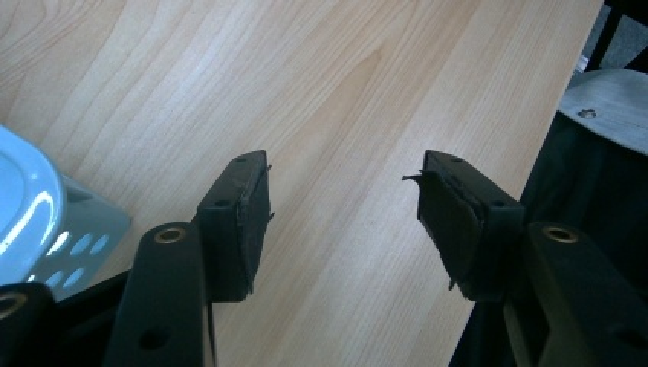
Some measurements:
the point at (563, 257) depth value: 2.5 inches
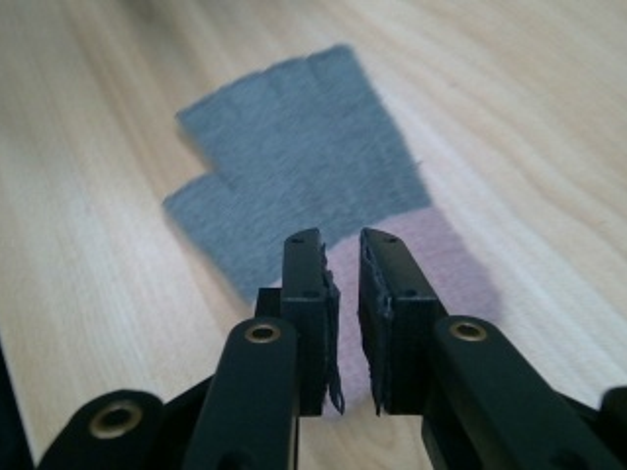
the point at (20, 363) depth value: 6.6 inches
